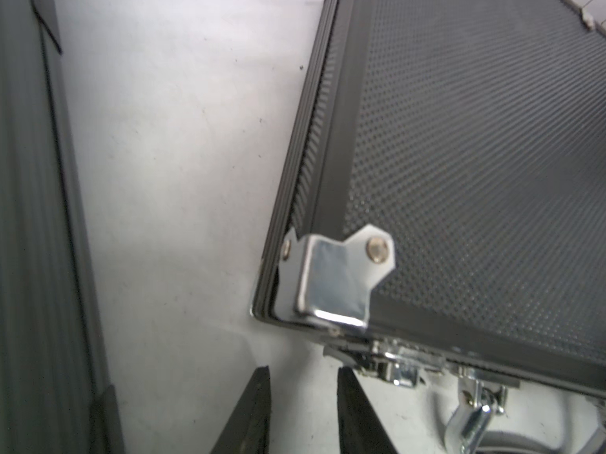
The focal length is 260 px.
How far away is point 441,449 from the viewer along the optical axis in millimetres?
120

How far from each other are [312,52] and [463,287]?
0.133m

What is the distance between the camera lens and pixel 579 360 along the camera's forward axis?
86 mm

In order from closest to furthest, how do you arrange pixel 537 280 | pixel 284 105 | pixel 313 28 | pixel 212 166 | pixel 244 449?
1. pixel 244 449
2. pixel 537 280
3. pixel 212 166
4. pixel 284 105
5. pixel 313 28

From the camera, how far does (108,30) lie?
10.8cm

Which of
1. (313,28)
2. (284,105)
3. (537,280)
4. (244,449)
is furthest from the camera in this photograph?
(313,28)

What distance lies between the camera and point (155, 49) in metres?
0.114

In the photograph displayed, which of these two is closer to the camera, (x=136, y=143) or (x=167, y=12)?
(x=136, y=143)

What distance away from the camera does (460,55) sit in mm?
111

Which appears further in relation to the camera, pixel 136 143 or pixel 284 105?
pixel 284 105

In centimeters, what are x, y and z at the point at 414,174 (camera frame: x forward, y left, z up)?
(8.1, -3.3, 1.5)

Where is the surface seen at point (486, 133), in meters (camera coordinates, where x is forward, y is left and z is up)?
(0.102, -0.068, 0.033)

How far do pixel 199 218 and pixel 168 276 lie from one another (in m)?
0.024

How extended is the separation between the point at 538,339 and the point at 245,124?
5.09 inches

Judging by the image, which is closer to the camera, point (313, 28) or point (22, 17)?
point (22, 17)

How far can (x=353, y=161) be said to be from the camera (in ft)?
0.239

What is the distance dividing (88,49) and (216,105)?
0.052 meters

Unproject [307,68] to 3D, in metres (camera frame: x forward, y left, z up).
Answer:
(0.146, -0.002, 0.081)

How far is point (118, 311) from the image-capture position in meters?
0.085

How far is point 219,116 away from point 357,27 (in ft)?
0.212

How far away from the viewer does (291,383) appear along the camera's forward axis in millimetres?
101

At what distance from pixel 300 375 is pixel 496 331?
0.067m

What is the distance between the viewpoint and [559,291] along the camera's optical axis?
92 mm
